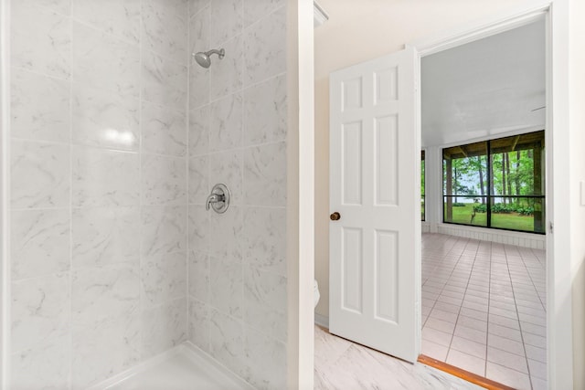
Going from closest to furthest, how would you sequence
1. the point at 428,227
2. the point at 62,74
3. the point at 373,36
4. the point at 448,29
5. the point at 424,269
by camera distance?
1. the point at 62,74
2. the point at 448,29
3. the point at 373,36
4. the point at 424,269
5. the point at 428,227

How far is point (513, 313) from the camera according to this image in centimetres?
240

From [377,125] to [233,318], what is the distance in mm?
1493

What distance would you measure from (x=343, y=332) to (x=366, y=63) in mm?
1977

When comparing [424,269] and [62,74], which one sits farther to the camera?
[424,269]

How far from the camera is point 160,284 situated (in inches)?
53.5

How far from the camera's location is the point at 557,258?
1.32 m

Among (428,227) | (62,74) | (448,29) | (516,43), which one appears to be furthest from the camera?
(428,227)

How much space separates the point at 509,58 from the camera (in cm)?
265

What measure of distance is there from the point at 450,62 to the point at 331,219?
7.17ft

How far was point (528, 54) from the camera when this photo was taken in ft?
8.34

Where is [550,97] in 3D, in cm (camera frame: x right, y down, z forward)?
(132, -50, 134)

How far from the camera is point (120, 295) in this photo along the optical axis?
1.22 meters

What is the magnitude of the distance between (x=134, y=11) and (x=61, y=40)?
37cm

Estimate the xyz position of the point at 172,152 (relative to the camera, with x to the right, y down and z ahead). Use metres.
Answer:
(-0.64, -0.23, 1.40)

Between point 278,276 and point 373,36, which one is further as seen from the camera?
point 373,36

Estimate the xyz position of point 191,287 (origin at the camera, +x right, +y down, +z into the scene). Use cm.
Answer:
(-56, 51, 145)

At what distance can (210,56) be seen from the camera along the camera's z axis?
132cm

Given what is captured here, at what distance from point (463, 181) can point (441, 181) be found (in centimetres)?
52

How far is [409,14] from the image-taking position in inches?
69.9

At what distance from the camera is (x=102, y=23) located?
116cm

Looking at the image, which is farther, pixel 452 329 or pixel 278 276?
pixel 452 329

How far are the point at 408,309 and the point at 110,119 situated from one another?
1.96 meters
